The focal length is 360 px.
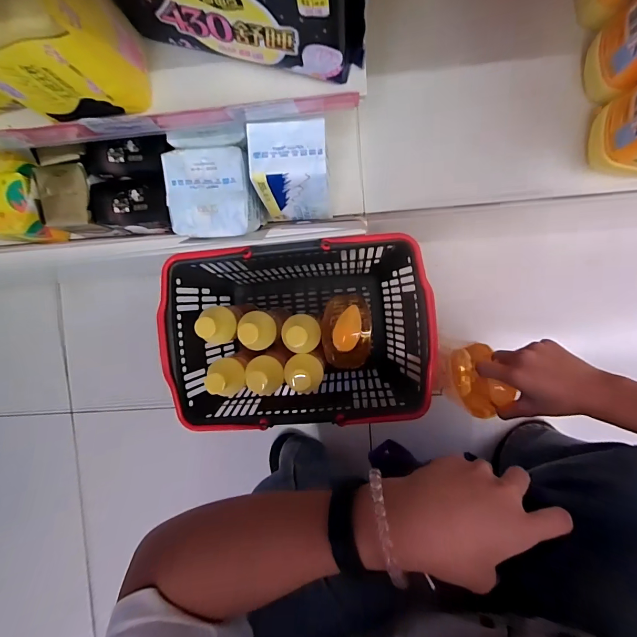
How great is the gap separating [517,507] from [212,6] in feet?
1.282

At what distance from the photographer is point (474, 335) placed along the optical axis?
96.1cm

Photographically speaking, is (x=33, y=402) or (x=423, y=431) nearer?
(x=423, y=431)

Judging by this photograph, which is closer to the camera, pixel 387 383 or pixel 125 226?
pixel 125 226

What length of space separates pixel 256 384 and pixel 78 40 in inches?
14.34

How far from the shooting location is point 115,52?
0.858 feet

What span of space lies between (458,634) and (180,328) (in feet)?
1.524

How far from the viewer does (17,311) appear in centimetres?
109.0

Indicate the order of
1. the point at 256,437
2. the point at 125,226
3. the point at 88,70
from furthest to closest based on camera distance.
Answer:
the point at 256,437 → the point at 125,226 → the point at 88,70

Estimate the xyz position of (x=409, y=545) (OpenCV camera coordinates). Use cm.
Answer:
(5.2, 13.1, 20.9)

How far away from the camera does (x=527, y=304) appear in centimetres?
88.8

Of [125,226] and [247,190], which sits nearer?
[247,190]

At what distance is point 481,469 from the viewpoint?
0.854ft

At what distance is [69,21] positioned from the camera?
22.0cm

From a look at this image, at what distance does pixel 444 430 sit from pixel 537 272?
1.469 feet

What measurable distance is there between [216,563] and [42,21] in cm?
36.3

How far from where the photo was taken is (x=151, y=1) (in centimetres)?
25.4

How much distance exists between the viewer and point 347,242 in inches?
19.26

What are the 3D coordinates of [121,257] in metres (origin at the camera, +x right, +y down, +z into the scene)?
(-0.453, -0.140, 0.835)

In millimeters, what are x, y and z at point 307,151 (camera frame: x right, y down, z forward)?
(-9, -146, 317)

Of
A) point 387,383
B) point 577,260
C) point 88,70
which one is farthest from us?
point 577,260

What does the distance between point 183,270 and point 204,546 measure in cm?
38.0

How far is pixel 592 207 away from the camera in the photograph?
29.32 inches
